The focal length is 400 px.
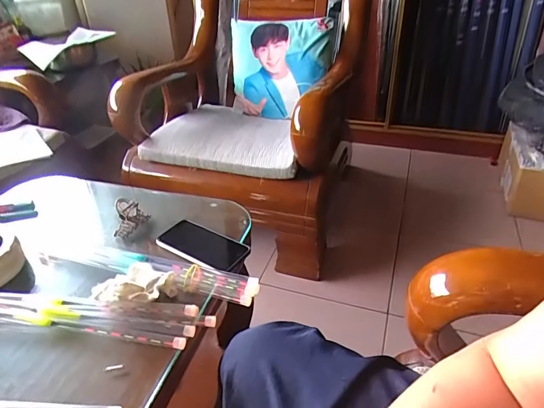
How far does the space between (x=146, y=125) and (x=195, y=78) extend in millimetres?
805

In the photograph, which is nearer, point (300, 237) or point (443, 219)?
point (300, 237)

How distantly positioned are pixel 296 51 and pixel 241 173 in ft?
1.754

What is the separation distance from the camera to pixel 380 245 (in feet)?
4.941

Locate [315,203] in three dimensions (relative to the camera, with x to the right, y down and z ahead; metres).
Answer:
(0.131, -0.003, 1.203)

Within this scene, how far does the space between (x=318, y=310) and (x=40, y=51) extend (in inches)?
63.59

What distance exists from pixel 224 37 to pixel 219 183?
116.9cm

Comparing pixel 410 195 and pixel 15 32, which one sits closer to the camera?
pixel 410 195

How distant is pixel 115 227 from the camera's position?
2.481 ft

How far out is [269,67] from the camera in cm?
148.6

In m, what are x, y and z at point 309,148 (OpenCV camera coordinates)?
(0.105, -0.156, 1.112)

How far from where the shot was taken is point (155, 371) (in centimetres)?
51.6

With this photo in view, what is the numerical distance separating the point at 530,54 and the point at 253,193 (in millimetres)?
1357

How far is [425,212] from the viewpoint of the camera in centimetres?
156.3

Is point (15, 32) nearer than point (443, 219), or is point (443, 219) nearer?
point (443, 219)

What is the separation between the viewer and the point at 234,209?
799 mm

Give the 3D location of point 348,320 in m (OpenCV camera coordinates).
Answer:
(0.228, 0.348, 1.184)

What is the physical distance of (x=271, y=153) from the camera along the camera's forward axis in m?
1.186

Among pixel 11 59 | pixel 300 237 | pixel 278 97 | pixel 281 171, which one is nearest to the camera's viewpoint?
pixel 281 171

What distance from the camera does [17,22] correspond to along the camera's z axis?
188.8 cm

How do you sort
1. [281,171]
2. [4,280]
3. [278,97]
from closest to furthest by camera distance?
[4,280]
[281,171]
[278,97]

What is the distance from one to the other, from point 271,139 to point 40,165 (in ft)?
2.605

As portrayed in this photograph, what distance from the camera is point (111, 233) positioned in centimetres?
74.6
